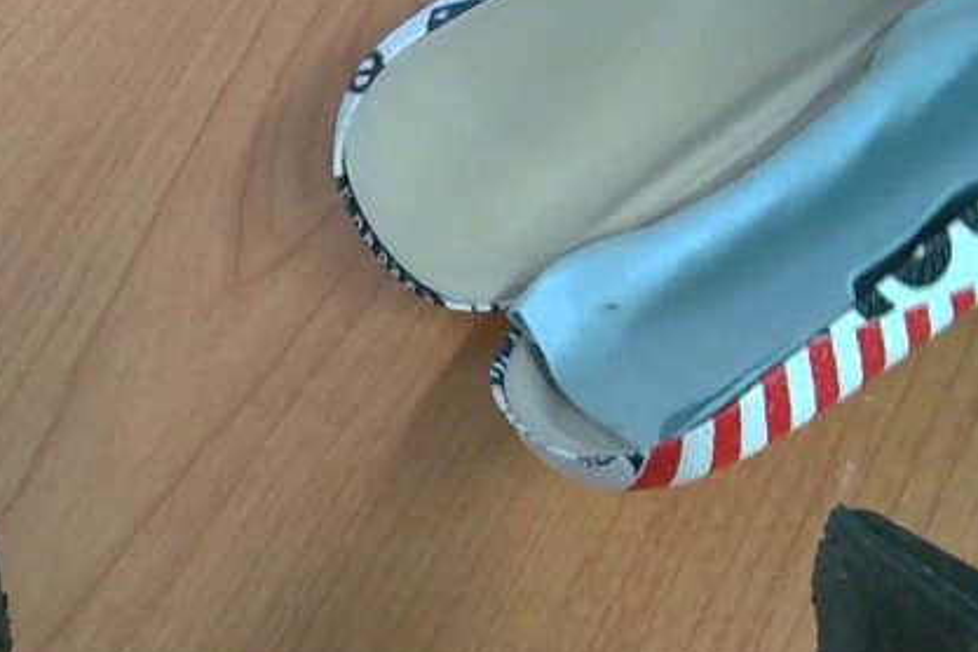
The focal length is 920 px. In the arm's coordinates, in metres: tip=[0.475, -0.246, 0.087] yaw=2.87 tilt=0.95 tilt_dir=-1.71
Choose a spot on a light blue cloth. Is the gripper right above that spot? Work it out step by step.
Light blue cloth: pixel (655, 322)
Going straight down, the gripper lands at: (481, 642)
Gap right in the image ≈ 0.035 m
Gap up in the image ≈ 0.050 m
Image right, in the arm's axes = (cos(yaw), sin(yaw)) = (cos(2.87), sin(2.87)) = (-0.963, 0.268)
Image up, in the arm's axes = (-sin(yaw), cos(yaw)) = (-0.268, -0.963)
Move = gap right * image right + gap up * image up = 0.035 * (-0.963, 0.268) + 0.050 * (-0.268, -0.963) = (-0.047, -0.039) m
Target = tip + move = (0.475, -0.246) + (-0.047, -0.039) = (0.428, -0.285) m
Length of the move = sqrt((-0.047)^2 + (-0.039)^2) = 0.061 m
Lined up (within 0.02 m)? 0.061 >= 0.02, so no
